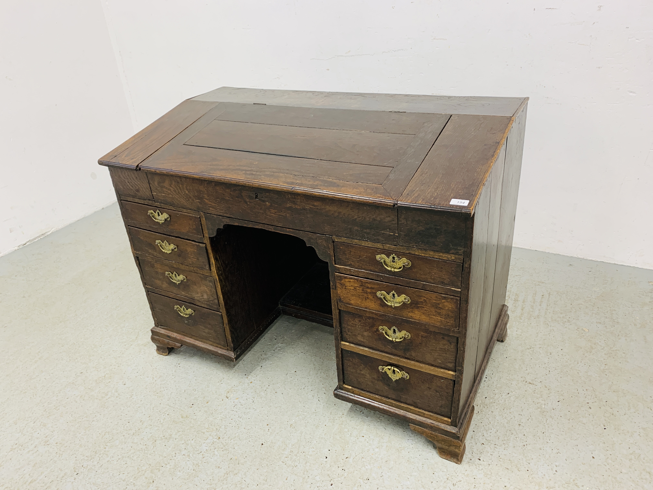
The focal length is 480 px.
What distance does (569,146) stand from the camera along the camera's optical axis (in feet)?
8.01

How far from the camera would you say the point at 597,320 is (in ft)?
7.06

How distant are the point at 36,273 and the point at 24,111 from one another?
103 cm

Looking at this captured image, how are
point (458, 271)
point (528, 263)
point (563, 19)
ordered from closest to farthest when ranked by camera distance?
point (458, 271)
point (563, 19)
point (528, 263)

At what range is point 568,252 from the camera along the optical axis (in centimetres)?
268

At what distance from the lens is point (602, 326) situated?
2.12 metres

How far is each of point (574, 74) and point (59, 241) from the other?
3.15 meters

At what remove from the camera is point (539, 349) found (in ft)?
6.64

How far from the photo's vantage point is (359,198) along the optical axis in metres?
1.30

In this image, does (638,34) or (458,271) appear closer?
(458,271)

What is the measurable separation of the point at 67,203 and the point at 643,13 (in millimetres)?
3491

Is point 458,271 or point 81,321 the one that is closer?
point 458,271

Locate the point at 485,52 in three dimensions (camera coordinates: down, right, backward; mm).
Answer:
(-957, 790, -2406)

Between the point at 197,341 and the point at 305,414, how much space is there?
57cm

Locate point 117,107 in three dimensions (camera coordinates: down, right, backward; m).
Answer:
(-1.02, -1.56, -3.61)

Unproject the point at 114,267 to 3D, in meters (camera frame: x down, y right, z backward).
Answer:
(0.13, -1.24, -2.83)

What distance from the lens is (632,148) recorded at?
91.5 inches

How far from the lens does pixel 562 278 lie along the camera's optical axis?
2.47m

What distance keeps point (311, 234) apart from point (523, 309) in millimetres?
1314

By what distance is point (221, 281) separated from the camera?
1.84 m

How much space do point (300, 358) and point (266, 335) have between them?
24cm

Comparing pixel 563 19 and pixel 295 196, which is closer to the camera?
pixel 295 196

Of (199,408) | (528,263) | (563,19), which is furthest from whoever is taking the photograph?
(528,263)
